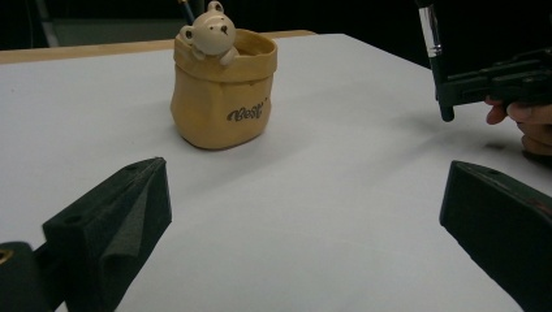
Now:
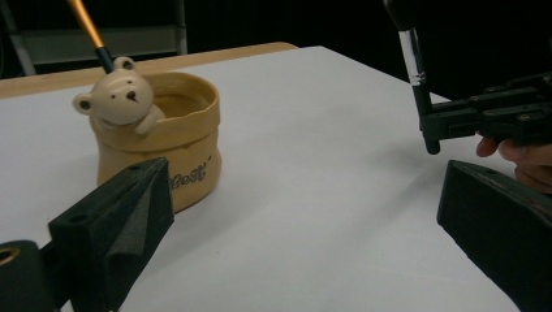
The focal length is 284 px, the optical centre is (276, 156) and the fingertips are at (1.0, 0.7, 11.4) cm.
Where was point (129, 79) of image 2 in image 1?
[221, 17]
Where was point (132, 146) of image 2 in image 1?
[214, 76]
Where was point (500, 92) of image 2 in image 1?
[507, 65]
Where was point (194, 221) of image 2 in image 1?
[245, 155]
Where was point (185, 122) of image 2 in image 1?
[254, 61]
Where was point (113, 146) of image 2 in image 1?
[198, 76]
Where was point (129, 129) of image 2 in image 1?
[215, 60]
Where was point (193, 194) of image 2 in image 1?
[250, 130]
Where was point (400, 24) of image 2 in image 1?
[419, 1]
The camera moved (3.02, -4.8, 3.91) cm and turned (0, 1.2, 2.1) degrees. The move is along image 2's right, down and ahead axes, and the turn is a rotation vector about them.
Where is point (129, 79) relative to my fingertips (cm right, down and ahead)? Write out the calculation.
In image 1: (221, 17)
Lens distortion: small
Without the rotation = (221, 17) rotated by (0, -1.2, -2.1) degrees = (210, 19)
Disparity in x = 210 - 129 = 81 px
Pixels from centre = 210 - 276 = -66 px
Depth = (focal length × move right - pixels from centre × move ahead) / disparity = (284 × 3.02 - (-66) × 3.91) / 81 = (857.68 - (-258.06)) / 81 = 1115.74 / 81 = 13.8 cm
Right of the camera = (x - centre x) × depth / focal length = (129 - 276) × 13.8 / 284 = -7.1 cm
Down from the camera = (y - centre y) × depth / focal length = (79 - 156) × 13.8 / 284 = -3.7 cm
From the fingertips = (right, down, depth) - fingertips = (-7.1, -3.7, 13.8) - (1.0, 0.7, 11.4) = (-8.1, -4.4, 2.4) cm
If I closed now, would that point be between the fingertips? no
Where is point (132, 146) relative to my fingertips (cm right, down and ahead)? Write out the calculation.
In image 1: (214, 76)
Lens distortion: small
Without the rotation = (214, 76) rotated by (0, -1.2, -2.1) degrees = (205, 78)
Disparity in x = 205 - 132 = 73 px
Pixels from centre = 205 - 276 = -71 px
Depth = (focal length × move right - pixels from centre × move ahead) / disparity = (284 × 3.02 - (-71) × 3.91) / 73 = (857.68 - (-277.61)) / 73 = 1135.29 / 73 = 15.6 cm
Right of the camera = (x - centre x) × depth / focal length = (132 - 276) × 15.6 / 284 = -7.9 cm
Down from the camera = (y - centre y) × depth / focal length = (146 - 156) × 15.6 / 284 = -0.5 cm
From the fingertips = (right, down, depth) - fingertips = (-7.9, -0.5, 15.6) - (1.0, 0.7, 11.4) = (-8.9, -1.2, 4.2) cm
If I closed now, would that point be between the fingertips? no
